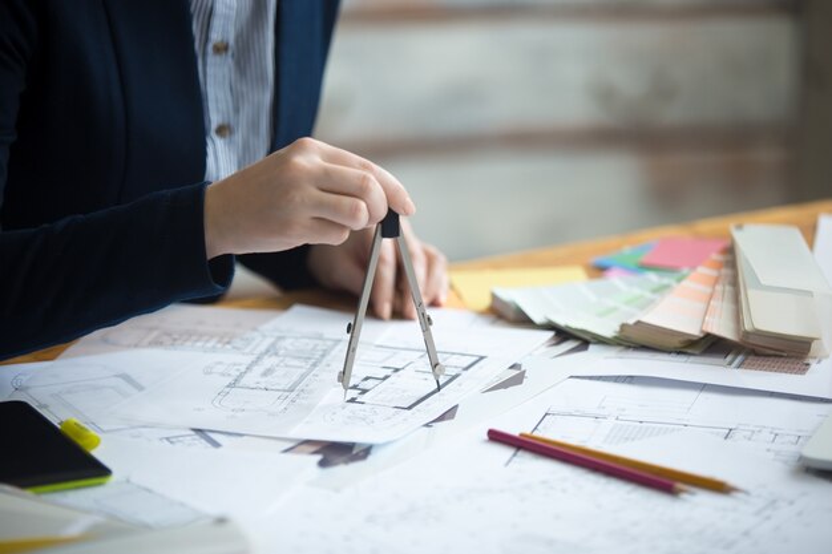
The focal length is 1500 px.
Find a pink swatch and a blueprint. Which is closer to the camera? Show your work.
Pink swatch: at (681, 253), depth ≈ 150.3 cm
Blueprint: at (314, 385), depth ≈ 116.2 cm
Comparison: 116.2 < 150.3
Closer to the camera: blueprint
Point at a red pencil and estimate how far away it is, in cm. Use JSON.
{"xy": [586, 461], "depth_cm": 102.3}
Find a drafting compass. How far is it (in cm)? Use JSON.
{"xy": [421, 314], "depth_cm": 117.5}
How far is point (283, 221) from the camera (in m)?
1.128
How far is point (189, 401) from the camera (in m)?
1.133
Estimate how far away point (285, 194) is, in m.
1.119
